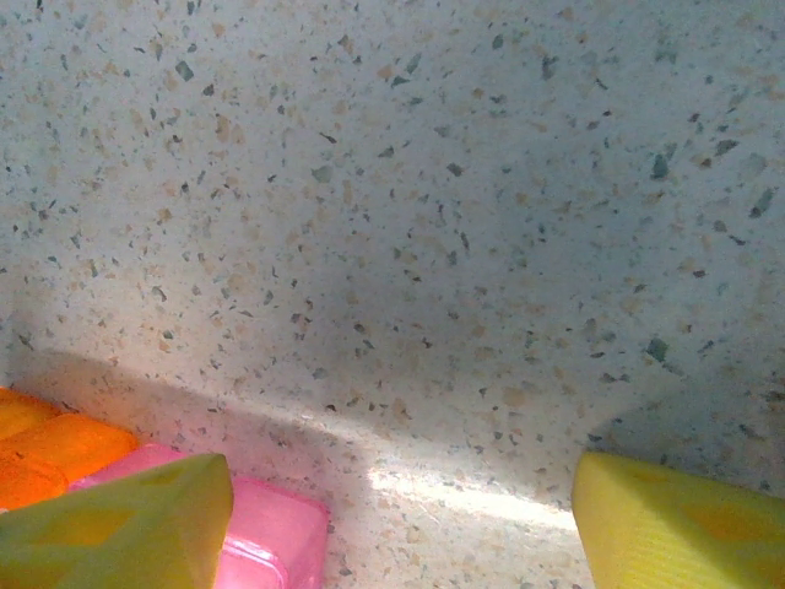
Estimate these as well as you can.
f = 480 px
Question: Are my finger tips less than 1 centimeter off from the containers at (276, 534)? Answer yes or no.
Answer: no

